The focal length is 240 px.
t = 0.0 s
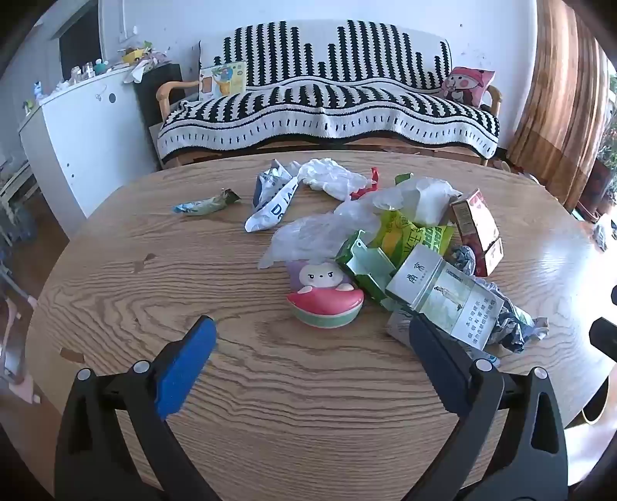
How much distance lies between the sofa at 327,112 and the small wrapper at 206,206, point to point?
~711 mm

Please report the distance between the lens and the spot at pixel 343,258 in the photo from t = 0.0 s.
~190 mm

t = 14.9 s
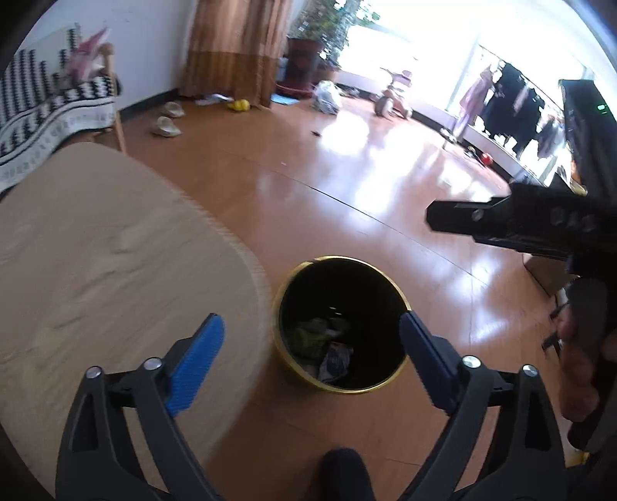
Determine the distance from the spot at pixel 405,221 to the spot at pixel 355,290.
~638 mm

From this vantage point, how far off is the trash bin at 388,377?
~316 mm

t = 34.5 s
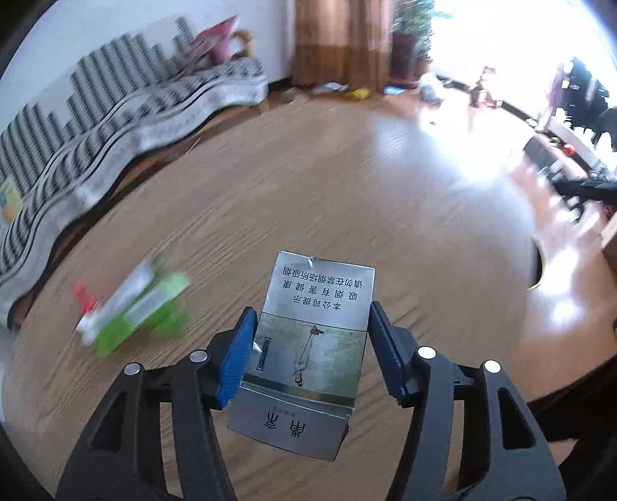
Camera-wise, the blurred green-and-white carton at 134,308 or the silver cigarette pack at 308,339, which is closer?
the silver cigarette pack

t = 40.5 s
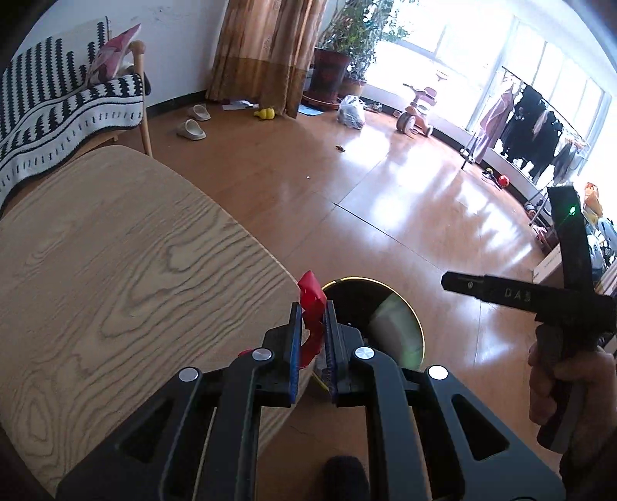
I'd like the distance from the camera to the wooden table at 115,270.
~165 mm

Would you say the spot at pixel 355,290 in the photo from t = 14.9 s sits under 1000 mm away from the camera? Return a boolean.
true

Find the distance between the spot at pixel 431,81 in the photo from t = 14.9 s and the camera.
~2058 mm

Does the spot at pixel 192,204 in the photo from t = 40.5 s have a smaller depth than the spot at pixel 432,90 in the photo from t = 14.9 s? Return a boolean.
true

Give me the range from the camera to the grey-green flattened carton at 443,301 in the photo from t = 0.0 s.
~170 mm

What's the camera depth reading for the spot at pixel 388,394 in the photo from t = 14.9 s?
~518 mm

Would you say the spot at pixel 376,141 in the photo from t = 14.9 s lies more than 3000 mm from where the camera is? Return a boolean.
false

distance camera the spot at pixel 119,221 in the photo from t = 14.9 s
~164 mm

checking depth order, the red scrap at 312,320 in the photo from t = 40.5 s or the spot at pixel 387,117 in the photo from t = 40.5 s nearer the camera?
the red scrap at 312,320 in the photo from t = 40.5 s

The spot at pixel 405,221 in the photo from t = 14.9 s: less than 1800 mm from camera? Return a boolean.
true

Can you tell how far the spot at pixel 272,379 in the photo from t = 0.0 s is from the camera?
~170 mm

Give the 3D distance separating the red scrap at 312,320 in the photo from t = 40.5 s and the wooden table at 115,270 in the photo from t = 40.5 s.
~189 mm

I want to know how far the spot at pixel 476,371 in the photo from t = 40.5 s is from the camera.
~633 mm

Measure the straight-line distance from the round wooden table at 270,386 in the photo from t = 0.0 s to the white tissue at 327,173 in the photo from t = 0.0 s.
~282 mm

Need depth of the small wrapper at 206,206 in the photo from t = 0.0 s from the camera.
~314 mm

